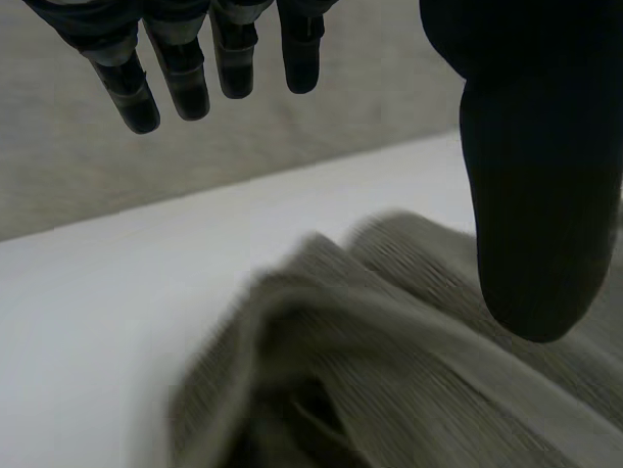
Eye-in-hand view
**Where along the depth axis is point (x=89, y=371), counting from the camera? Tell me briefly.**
Point (x=89, y=371) has a depth from the camera of 32.9 centimetres.

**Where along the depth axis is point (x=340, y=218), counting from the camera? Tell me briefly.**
Point (x=340, y=218) has a depth from the camera of 52.2 centimetres.

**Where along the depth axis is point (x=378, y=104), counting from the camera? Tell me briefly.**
Point (x=378, y=104) has a depth from the camera of 75.7 centimetres.

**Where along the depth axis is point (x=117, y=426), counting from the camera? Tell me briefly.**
Point (x=117, y=426) has a depth from the camera of 28.5 centimetres.

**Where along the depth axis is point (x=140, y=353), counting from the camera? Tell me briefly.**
Point (x=140, y=353) has a depth from the camera of 34.0 centimetres.

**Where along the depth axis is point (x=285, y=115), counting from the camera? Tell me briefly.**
Point (x=285, y=115) has a depth from the camera of 70.1 centimetres.

